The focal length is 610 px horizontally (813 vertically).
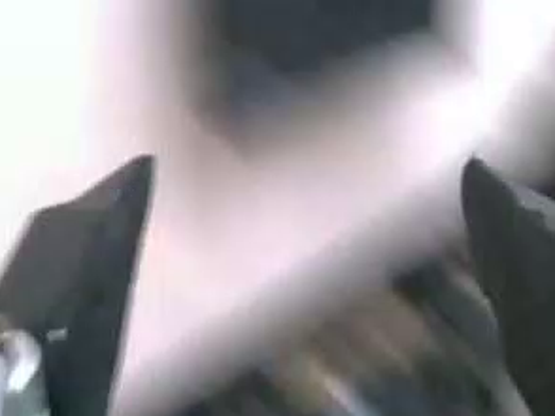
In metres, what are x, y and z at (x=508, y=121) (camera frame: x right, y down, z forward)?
(0.306, -0.085, 0.822)

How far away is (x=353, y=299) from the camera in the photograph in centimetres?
63.1

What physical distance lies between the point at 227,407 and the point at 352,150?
206 millimetres

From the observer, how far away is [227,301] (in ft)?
1.644

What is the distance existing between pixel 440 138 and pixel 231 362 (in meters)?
0.311

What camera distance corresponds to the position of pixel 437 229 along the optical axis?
69.2 centimetres

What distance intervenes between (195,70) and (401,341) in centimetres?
31.8

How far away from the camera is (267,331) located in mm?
558

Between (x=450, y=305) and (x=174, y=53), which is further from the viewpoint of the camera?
(x=450, y=305)

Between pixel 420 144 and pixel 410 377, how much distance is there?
0.598 ft

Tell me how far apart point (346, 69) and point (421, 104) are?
17.6cm

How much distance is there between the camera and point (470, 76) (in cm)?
70.0

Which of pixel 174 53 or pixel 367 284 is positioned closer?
pixel 174 53

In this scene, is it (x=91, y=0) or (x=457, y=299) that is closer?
(x=91, y=0)

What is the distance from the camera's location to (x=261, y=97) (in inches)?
16.77

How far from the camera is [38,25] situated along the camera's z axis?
1.066ft

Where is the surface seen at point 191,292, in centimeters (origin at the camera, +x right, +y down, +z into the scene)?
(-6.4, 4.7, 46.6)

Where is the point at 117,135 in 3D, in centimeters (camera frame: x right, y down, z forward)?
(-9.8, -3.4, 38.0)

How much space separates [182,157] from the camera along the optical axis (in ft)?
1.406

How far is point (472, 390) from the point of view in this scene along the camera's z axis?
0.577 m

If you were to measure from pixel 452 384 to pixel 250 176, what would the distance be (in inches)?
9.89
